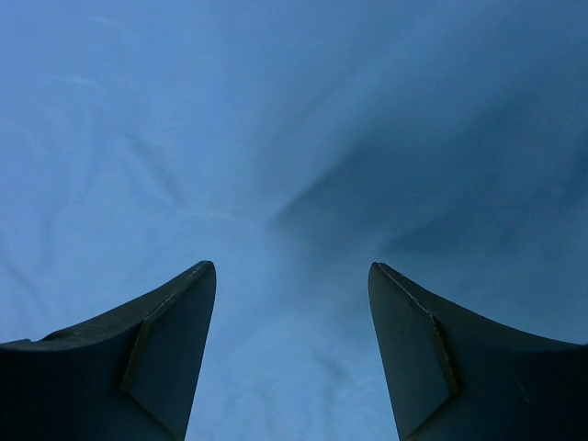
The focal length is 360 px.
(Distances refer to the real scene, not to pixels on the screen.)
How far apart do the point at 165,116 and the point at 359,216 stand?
0.361 ft

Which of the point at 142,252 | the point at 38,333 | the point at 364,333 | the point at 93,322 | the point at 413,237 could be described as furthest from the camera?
the point at 38,333

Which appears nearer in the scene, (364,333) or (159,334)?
(159,334)

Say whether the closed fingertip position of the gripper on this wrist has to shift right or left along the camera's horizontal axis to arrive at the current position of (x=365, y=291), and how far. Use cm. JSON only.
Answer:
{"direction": "right", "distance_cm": 3.9}

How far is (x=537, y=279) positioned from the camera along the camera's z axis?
0.150m

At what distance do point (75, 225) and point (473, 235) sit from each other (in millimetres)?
228

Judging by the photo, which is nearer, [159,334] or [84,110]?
[159,334]

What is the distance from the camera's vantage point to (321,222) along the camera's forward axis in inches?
6.86

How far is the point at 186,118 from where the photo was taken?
7.13 inches

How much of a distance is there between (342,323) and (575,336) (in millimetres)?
101

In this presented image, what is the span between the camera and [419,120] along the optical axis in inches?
5.79

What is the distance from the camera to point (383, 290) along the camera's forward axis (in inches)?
4.88

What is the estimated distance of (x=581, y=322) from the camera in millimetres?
149

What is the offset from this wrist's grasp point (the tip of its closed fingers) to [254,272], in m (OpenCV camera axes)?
(-0.018, 0.010, 0.046)

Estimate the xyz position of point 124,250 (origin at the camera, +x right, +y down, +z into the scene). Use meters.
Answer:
(-0.103, 0.019, 0.222)

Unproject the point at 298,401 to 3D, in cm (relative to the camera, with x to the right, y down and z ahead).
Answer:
(0.4, 10.7, 21.2)

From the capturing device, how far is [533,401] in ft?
0.167

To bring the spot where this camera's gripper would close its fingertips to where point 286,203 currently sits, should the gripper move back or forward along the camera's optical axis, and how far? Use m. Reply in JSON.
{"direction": "forward", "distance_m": 0.028}

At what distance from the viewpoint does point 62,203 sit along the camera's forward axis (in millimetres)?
227

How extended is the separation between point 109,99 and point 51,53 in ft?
0.141

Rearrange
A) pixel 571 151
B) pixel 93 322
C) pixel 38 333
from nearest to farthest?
pixel 93 322, pixel 571 151, pixel 38 333

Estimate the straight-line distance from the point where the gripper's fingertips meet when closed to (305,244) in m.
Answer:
0.033

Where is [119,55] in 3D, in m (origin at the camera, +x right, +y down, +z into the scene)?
(-0.088, -0.084, 0.183)

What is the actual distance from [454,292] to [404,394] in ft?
0.253

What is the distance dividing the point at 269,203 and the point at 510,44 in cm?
11.7

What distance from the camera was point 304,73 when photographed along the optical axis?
0.156 meters

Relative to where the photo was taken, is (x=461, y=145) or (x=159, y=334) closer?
(x=159, y=334)
